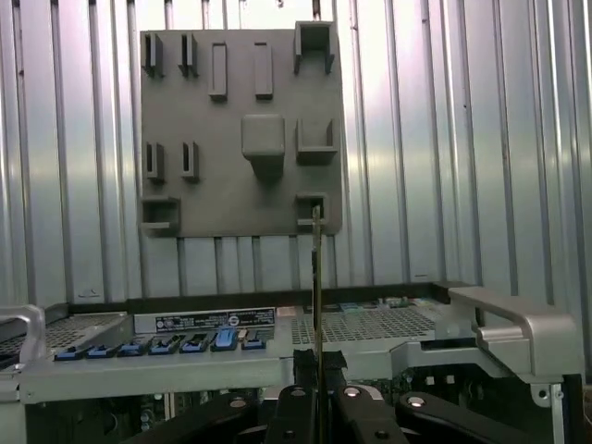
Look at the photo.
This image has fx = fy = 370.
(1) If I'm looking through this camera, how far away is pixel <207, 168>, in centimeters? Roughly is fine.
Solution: Estimated at 38 cm.
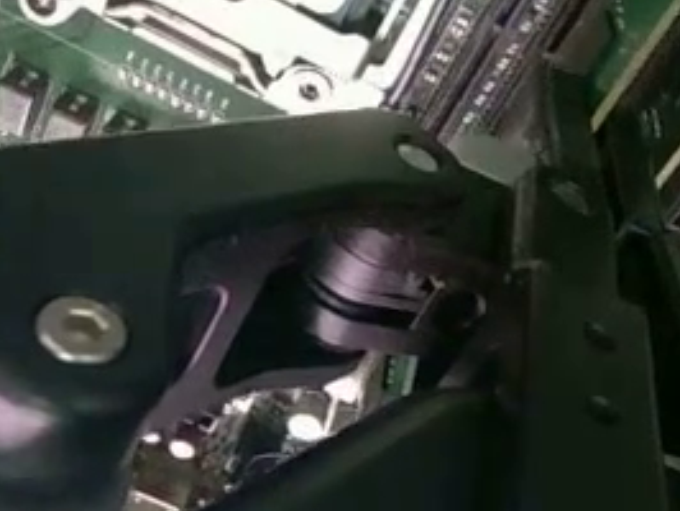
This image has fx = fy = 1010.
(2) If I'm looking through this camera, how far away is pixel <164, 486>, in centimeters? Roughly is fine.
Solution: Estimated at 25 cm.
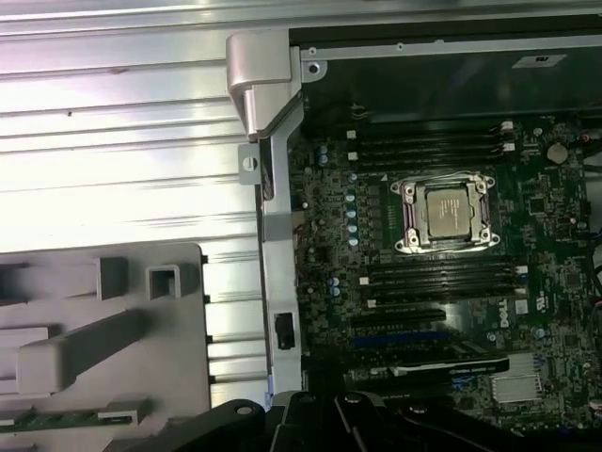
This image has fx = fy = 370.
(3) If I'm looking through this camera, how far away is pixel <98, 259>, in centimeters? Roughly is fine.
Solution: Estimated at 32 cm.
